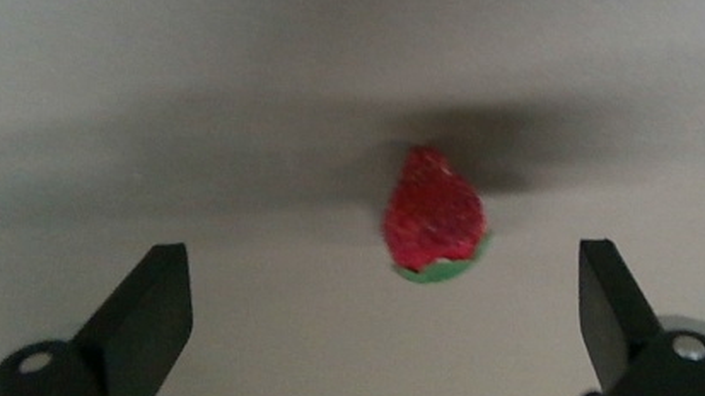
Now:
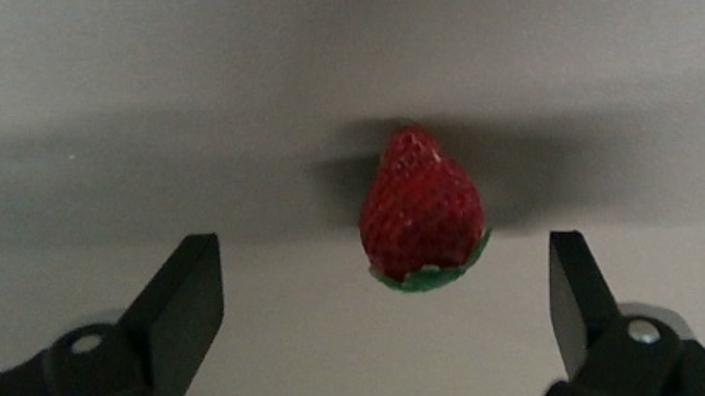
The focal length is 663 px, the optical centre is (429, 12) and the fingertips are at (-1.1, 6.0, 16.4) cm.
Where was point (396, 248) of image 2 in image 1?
[412, 245]
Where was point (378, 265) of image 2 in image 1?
[397, 259]
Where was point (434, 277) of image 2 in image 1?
[446, 269]
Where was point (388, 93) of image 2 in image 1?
[397, 83]
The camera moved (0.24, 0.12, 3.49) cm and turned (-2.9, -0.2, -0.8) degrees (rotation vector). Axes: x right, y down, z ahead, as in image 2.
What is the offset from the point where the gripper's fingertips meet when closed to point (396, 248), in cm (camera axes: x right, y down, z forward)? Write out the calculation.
Same point in image 1: (412, 245)
Lens distortion: small
Without the rotation = (412, 245) rotated by (2.9, 0.2, 0.8) degrees = (412, 208)
Parallax in y = 208 − 248 = -40 px
Pixels from centre = 208 − 12 = 196 px
Depth = (focal length × move down − pixels from centre × move ahead) / parallax = (663 × 0.12 − 196 × 3.49) / (-40) = (79.56 − 684.04) / (-40) = -604.48 / (-40) = 15.1 cm
Right of the camera = (x − centre x) × depth / focal length = (396 − 429) × 15.1 / 663 = -0.8 cm
Down from the camera = (y − centre y) × depth / focal length = (248 − 12) × 15.1 / 663 = 5.4 cm
Offset = (right, down, depth) − fingertips = (-0.8, 5.4, 15.1) − (-1.1, 6.0, 16.4) = (0.3, -0.6, -1.3) cm
Between the fingers? yes
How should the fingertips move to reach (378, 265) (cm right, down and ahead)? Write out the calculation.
Same point in image 1: (397, 259)
Lens distortion: small
Without the rotation = (397, 259) rotated by (2.9, 0.2, 0.8) degrees = (397, 221)
Parallax in y = 221 − 265 = -44 px
Pixels from centre = 221 − 12 = 209 px
Depth = (focal length × move down − pixels from centre × move ahead) / parallax = (663 × 0.12 − 209 × 3.49) / (-44) = (79.56 − 729.41) / (-44) = -649.85 / (-44) = 14.8 cm
Right of the camera = (x − centre x) × depth / focal length = (378 − 429) × 14.8 / 663 = -1.1 cm
Down from the camera = (y − centre y) × depth / focal length = (265 − 12) × 14.8 / 663 = 5.6 cm
Offset = (right, down, depth) − fingertips = (-1.1, 5.6, 14.8) − (-1.1, 6.0, 16.4) = (0.0, -0.4, -1.6) cm
Between the fingers? yes
